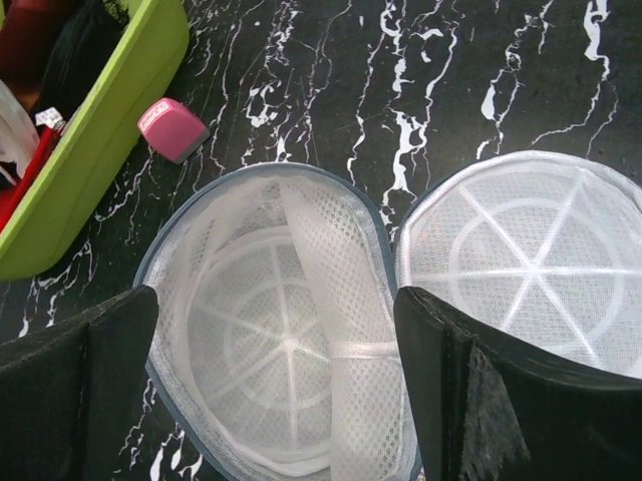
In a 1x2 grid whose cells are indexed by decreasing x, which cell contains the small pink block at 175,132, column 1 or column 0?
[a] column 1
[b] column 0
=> a
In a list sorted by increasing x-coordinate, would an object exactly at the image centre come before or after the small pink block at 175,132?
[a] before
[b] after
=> b
